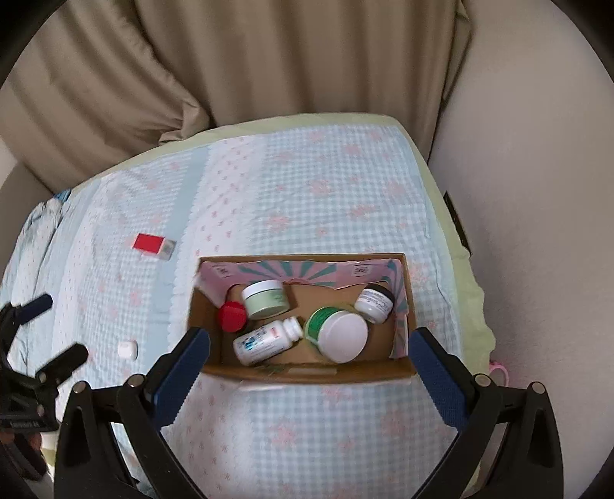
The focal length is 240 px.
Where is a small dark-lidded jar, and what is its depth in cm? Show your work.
Location: (374, 303)
Endpoints: (359, 294), (390, 312)
Apparent size = √((390 - 359)² + (312 - 294)²) = 36 px
True size ≈ 5.6 cm
Distance from the camera = focal length · true size / apparent size = 240 · 5.6 / 36 = 37.3 cm
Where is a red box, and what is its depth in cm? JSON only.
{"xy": [151, 244], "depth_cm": 46.3}
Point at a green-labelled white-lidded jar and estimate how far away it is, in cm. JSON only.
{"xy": [337, 333], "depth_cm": 30.1}
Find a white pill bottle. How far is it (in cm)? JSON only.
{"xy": [266, 341], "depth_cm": 34.6}
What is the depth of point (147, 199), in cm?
58.1
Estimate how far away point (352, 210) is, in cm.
48.4
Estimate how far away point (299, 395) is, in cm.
34.2
